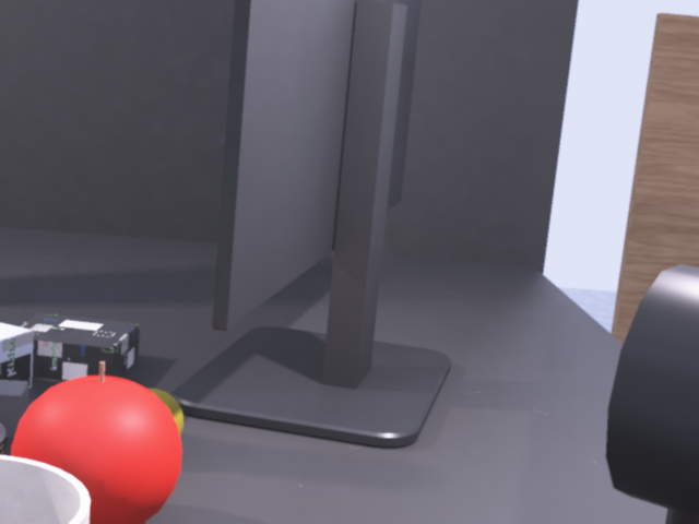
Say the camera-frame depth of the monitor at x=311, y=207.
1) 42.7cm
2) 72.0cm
2) 72.0cm
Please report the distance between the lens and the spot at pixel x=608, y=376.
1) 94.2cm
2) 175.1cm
1) 94.2cm
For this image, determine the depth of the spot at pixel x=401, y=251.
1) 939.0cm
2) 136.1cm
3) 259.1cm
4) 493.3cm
2) 136.1cm
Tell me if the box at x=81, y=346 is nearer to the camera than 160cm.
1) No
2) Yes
2) Yes
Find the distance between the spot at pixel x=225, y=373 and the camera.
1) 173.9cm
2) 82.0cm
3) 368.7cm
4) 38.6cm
2) 82.0cm
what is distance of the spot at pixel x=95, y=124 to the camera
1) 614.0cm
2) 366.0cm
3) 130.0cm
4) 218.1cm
3) 130.0cm
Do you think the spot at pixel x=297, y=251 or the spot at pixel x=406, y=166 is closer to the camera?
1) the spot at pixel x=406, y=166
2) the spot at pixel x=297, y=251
2) the spot at pixel x=297, y=251
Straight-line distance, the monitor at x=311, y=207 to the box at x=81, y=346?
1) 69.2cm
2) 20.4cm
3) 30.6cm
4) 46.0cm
2) 20.4cm
